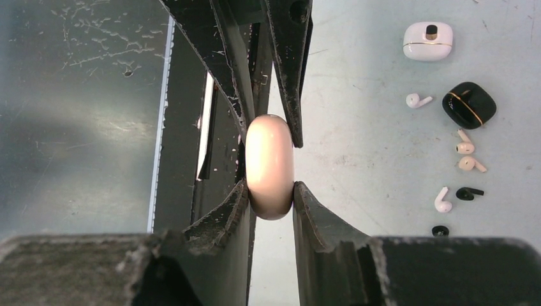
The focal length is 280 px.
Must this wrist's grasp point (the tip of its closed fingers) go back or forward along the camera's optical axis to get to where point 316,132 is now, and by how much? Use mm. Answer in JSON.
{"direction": "forward", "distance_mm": 217}

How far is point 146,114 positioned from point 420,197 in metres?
0.395

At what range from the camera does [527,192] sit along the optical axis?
31.9 centimetres

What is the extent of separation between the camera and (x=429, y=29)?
32.1cm

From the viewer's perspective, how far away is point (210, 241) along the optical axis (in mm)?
73

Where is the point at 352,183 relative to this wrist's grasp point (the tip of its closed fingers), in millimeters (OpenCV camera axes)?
(104, 21, 207)

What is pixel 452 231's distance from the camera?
13.10 inches

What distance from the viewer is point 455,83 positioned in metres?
0.336

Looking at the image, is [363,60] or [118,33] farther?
[118,33]

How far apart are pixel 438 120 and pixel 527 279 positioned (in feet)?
1.179

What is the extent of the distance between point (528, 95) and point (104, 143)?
574mm

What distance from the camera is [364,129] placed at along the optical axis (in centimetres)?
35.5

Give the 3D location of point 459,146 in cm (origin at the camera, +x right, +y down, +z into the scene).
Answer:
(22.4, -0.8, 32.7)

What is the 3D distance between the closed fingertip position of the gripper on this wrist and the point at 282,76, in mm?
58

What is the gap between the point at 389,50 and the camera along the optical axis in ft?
1.153

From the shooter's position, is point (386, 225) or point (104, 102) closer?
point (386, 225)

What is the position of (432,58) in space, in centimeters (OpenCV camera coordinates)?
(19.3, -11.4, 33.0)

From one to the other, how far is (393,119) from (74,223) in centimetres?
49.9

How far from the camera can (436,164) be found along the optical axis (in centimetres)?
33.8

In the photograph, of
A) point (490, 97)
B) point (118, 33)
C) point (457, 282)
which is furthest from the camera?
point (118, 33)

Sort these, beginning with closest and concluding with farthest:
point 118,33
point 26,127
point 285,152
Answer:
point 285,152, point 118,33, point 26,127

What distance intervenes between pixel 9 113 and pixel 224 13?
538 mm

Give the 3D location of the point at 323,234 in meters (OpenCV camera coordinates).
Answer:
(0.014, 0.023, 0.077)

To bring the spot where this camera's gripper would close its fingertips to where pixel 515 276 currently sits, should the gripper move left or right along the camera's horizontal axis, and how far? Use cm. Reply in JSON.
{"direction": "right", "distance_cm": 2.9}

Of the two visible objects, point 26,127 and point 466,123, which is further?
point 26,127

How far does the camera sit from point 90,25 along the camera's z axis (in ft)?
1.414
